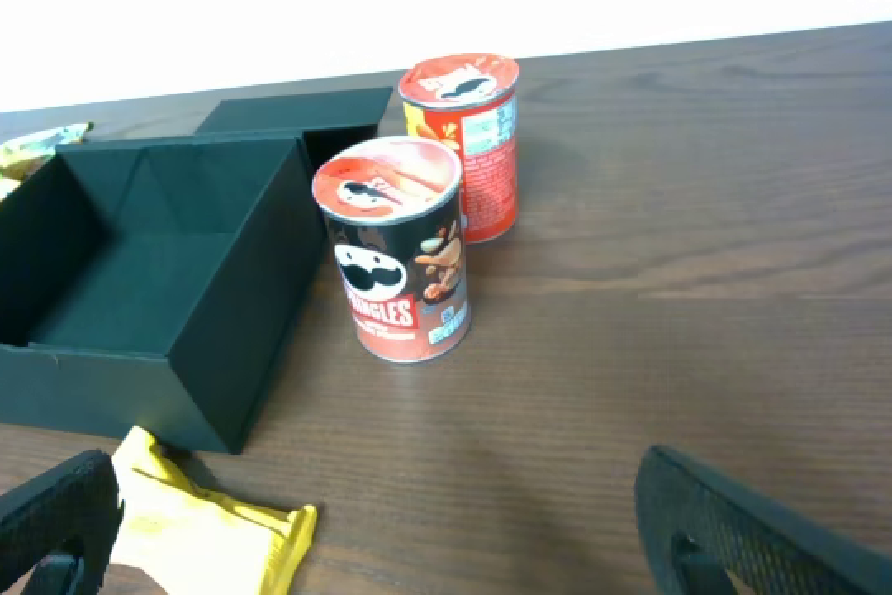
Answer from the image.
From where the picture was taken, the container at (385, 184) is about 25 cm away.
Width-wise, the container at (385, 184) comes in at 6 cm.
